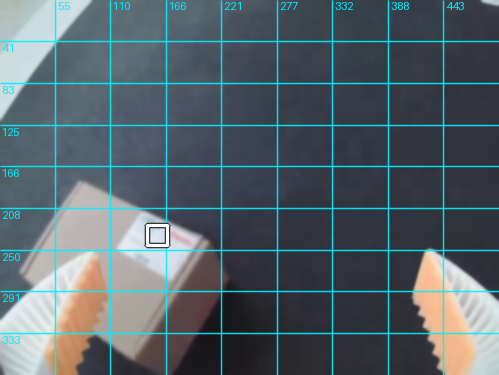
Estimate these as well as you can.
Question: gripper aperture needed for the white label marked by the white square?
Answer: roughly 1.8 in

